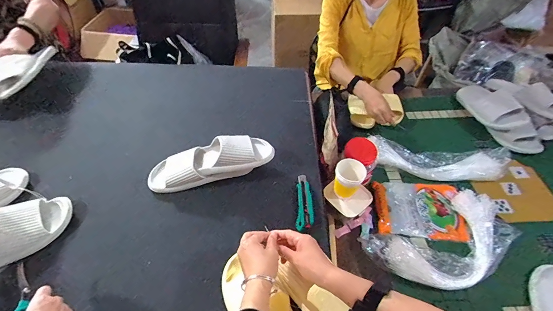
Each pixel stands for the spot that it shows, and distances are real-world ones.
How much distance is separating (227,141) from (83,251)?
15.07 inches

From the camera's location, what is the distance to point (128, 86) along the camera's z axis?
3.339 feet

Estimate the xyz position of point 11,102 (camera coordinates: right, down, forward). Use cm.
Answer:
(-84.6, -16.9, 91.5)

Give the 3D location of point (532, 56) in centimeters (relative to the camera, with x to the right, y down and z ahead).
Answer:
(112.4, -43.5, 125.9)

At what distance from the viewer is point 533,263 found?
708mm

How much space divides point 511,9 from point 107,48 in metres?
2.86

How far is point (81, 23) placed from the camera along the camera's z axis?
2.05 m

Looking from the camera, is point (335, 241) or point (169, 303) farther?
point (335, 241)

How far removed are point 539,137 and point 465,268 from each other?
57.6 cm

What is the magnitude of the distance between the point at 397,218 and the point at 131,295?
0.66 meters

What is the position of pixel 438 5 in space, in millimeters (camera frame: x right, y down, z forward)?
(1289, -1194, 2289)

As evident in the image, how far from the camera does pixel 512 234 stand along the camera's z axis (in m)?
0.67

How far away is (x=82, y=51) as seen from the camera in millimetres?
2117

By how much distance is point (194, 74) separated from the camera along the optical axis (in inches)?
40.98

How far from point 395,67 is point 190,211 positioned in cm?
95.3

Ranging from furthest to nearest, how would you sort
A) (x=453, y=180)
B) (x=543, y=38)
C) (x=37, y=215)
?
(x=543, y=38) > (x=453, y=180) > (x=37, y=215)

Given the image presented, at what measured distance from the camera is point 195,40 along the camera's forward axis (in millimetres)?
1450

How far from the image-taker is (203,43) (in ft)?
4.77

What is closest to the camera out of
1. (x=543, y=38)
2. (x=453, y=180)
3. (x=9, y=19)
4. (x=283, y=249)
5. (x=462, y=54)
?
(x=283, y=249)

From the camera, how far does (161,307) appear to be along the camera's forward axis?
55.6cm

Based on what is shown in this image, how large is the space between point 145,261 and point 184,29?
46.84 inches

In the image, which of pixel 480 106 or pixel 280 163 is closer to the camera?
pixel 280 163

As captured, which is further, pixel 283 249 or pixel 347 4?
pixel 347 4
